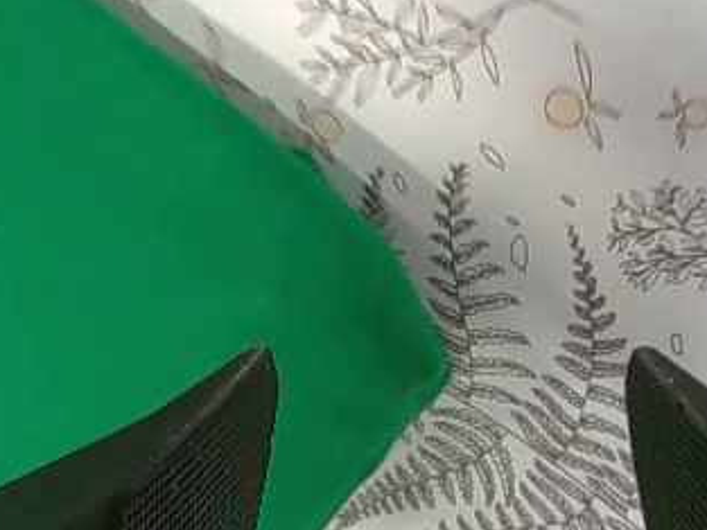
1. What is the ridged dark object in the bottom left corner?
It looks like one of the gripper's fingers.
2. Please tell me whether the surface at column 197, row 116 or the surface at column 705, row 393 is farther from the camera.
the surface at column 197, row 116
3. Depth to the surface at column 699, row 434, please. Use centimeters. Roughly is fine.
10 cm
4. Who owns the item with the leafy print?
Can't tell from the photo.
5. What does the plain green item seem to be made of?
Some kind of fabric.
